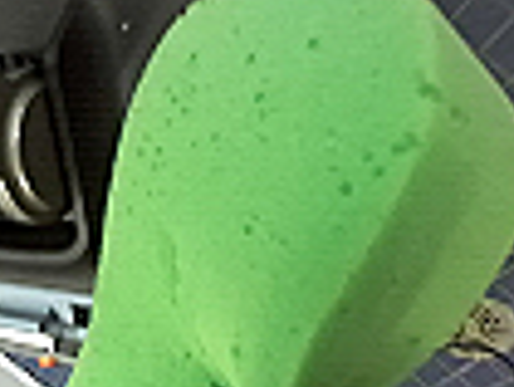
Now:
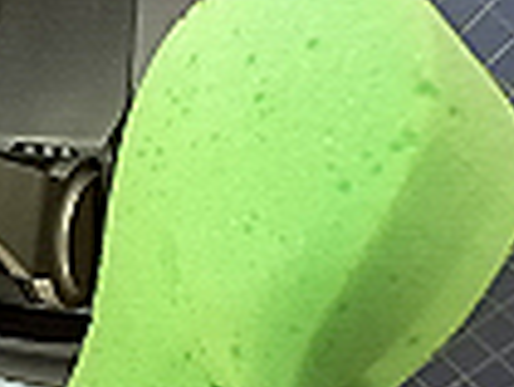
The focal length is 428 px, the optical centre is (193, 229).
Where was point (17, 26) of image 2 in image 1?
out of view
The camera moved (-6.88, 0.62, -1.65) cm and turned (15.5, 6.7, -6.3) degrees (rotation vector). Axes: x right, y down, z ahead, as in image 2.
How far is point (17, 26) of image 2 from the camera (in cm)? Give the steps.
Match in image 1: out of view, so can't triangulate
Depth ≈ 44.2 cm
